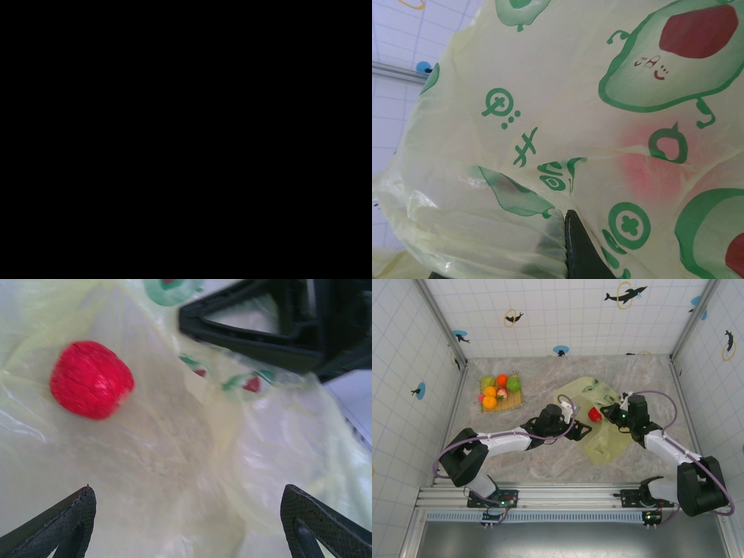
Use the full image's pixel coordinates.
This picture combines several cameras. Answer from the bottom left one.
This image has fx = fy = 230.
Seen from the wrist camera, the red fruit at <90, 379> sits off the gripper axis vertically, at 1.8 centimeters up.
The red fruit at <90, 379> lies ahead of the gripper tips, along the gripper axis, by 10.6 centimeters.
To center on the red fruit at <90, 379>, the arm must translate left.
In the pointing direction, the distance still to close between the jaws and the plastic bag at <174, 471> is 12.1 centimeters.
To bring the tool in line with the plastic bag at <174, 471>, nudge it left.
